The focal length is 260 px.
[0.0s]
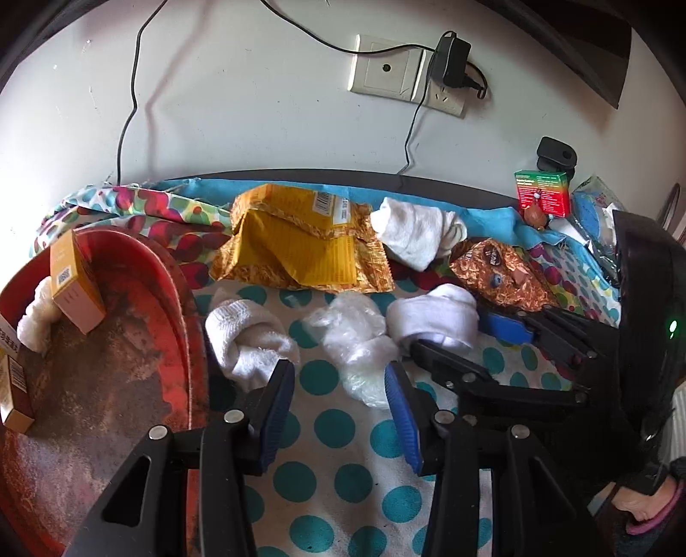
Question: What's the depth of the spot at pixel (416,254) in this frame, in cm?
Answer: 19.6

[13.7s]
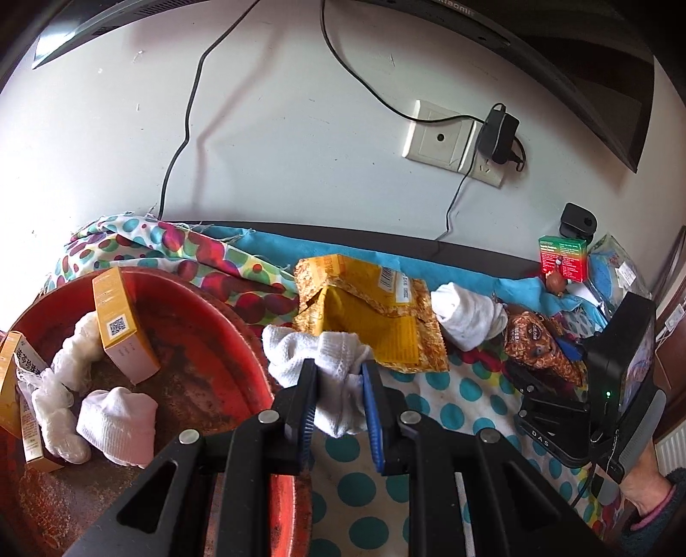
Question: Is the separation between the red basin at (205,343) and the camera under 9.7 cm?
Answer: no

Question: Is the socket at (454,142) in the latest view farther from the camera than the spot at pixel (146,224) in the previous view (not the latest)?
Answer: yes

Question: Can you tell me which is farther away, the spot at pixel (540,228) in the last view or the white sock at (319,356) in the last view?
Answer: spot at pixel (540,228) in the last view

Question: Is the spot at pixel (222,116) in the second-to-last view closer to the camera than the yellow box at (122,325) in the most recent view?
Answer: no

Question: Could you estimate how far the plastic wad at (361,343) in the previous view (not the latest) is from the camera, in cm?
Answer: 14.6

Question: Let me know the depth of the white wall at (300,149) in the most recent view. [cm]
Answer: 28.9

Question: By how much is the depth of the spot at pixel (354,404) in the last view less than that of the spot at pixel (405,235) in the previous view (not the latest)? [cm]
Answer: 8.0

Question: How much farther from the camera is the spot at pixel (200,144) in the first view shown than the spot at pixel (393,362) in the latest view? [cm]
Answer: 7.5

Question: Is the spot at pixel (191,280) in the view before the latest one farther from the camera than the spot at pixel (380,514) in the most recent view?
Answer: yes

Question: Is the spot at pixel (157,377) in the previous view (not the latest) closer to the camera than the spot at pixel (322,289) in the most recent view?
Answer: yes

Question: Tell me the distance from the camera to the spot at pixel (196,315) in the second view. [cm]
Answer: 19.4

